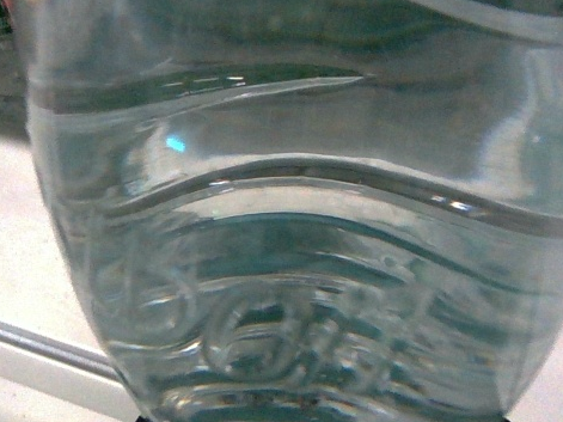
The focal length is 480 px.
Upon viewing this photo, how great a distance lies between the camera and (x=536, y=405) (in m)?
0.20

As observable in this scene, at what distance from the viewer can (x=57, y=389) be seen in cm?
21.5

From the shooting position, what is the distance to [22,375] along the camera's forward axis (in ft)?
0.71

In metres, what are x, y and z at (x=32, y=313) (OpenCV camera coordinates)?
(-0.116, 0.048, 0.215)

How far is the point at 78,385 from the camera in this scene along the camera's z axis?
21.0cm

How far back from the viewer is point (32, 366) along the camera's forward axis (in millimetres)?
211

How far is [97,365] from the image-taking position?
20.4cm

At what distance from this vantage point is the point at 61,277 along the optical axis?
228 mm

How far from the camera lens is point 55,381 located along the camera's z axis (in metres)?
0.21

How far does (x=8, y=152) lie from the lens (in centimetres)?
28.3
